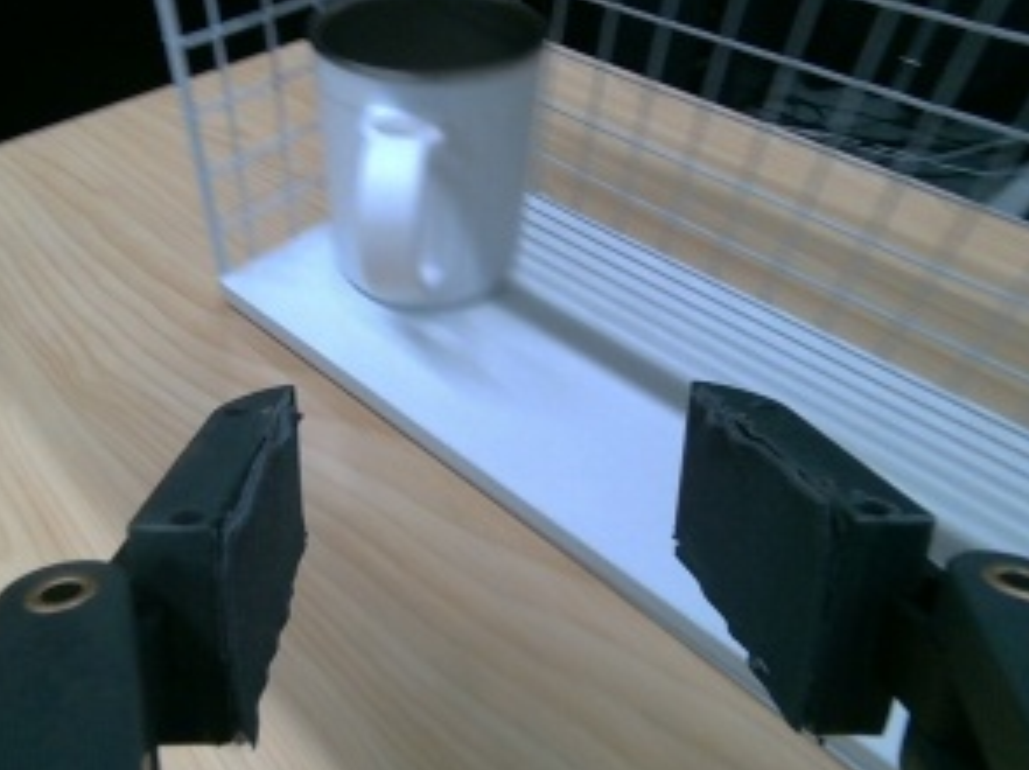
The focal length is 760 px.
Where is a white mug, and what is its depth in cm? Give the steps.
Position in the image: (428, 47)
Opposite edges: (325, 135), (527, 157)
Size in the image = √((527 − 325)² + (157 − 135)²) = 203 px
Actual size ≈ 7.5 cm
Distance from the camera = focal length × actual size ÷ size in the image = 760 × 7.5 ÷ 203 = 28.1 cm
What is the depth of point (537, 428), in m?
0.281
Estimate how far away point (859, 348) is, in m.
0.313
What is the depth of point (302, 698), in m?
0.221
